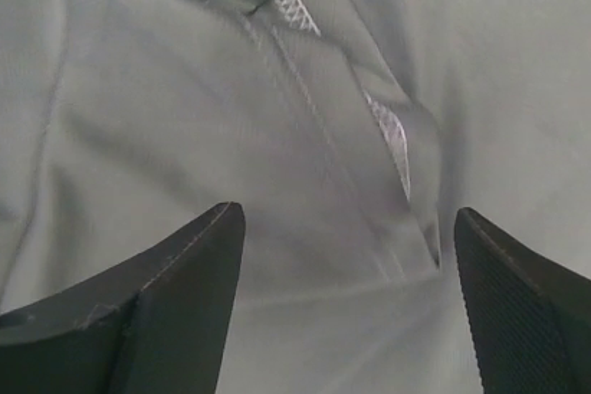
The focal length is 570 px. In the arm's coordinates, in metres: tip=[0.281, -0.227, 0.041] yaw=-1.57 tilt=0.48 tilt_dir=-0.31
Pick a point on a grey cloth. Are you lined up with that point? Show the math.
Grey cloth: at (554, 32)
Where the gripper would land: (330, 165)
Offset right in the image ~ 0.069 m
Offset up in the image ~ 0.041 m
Image right, in the arm's axes = (cos(yaw), sin(yaw)) = (cos(-1.57), sin(-1.57)) = (0.001, -1.000)
Image up, in the arm's axes = (-sin(yaw), cos(yaw)) = (1.000, 0.001)
Move = offset right * image right + offset up * image up = 0.069 * (0.001, -1.000) + 0.041 * (1.000, 0.001) = (0.041, -0.069) m
New position = tip + move = (0.281, -0.227) + (0.041, -0.069) = (0.322, -0.296) m
Length of the move = sqrt(0.041**2 + (-0.069)**2) = 0.080 m
Lined up (within 0.02 m)? 0.080 >= 0.02, so no
